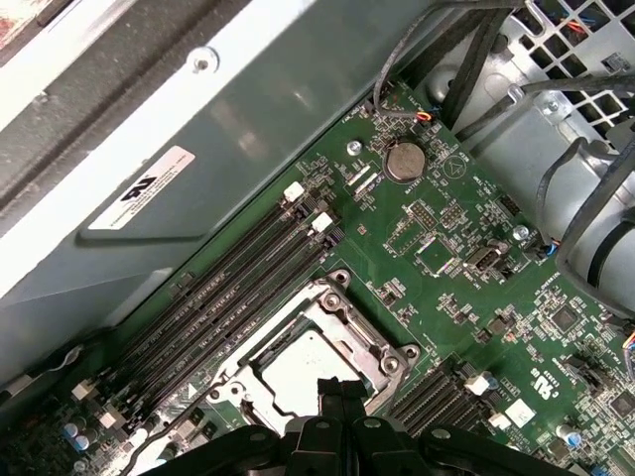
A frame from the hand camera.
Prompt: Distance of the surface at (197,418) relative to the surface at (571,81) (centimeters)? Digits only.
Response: 26.6

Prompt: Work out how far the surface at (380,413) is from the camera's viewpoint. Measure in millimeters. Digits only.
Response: 212

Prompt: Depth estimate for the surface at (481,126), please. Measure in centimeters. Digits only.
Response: 22.4

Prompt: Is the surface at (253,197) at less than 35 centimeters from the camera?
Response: yes

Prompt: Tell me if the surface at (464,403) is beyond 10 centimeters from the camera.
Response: yes

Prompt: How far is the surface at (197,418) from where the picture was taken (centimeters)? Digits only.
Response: 21.3

